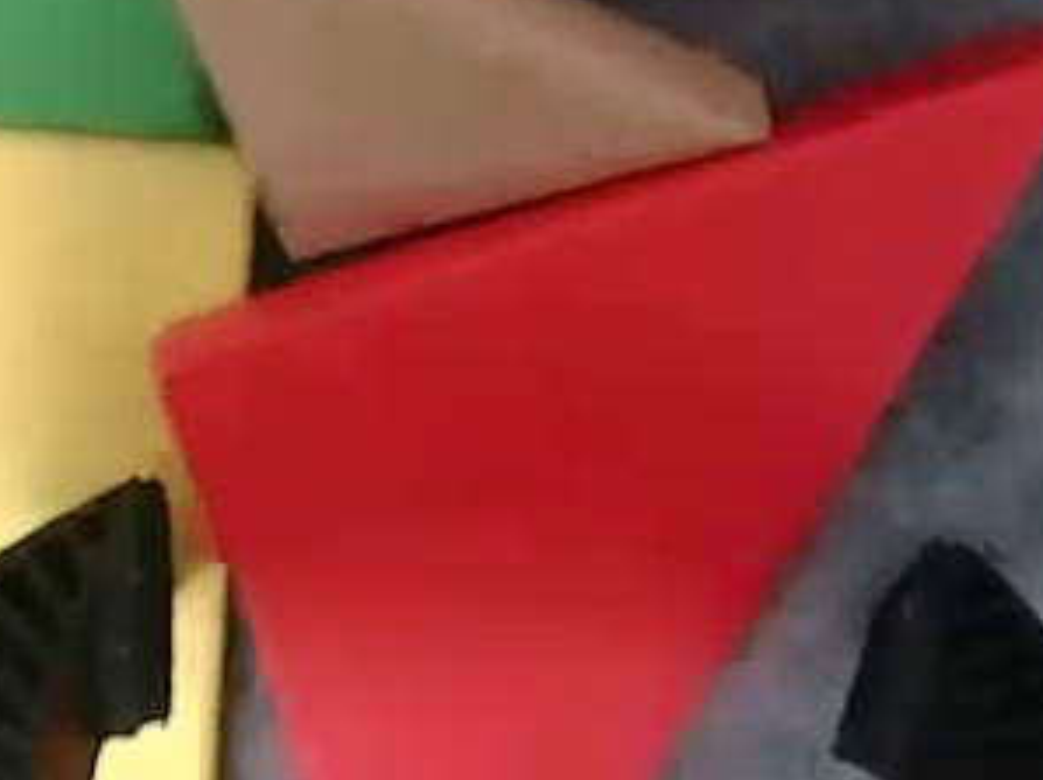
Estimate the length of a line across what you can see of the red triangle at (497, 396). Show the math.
Physical size ≈ 3.9 cm
Opposite edges: (308, 280), (782, 571)
Size in pixels = sqrt((782 - 308)^2 + (571 - 280)^2) = 556 px
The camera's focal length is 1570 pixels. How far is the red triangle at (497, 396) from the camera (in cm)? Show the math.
Depth = focal length * physical size / size in pixels = 1570 * 3.9 / 556 = 11.0 cm
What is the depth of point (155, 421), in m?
0.12
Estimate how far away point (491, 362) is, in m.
0.11
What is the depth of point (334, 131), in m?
0.11
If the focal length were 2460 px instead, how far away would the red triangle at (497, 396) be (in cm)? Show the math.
Depth = focal length * physical size / size in pixels = 2460 * 3.9 / 556 = 17.3 cm
